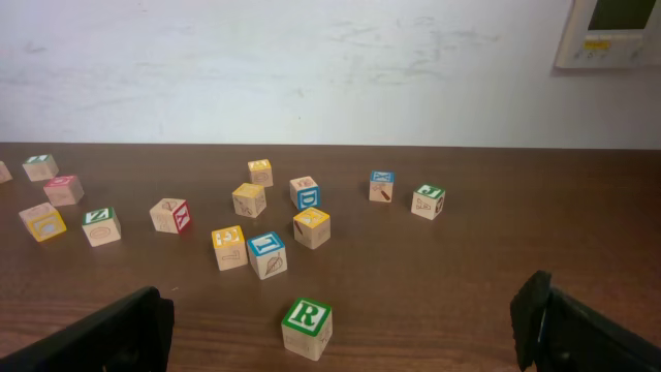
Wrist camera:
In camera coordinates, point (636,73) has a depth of 53.9 centimeters.
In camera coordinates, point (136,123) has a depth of 63.3 centimeters.
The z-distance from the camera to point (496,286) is 32.2 centimeters.
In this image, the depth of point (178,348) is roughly 27.0 centimeters.
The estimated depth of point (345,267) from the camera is 34.9 centimeters.
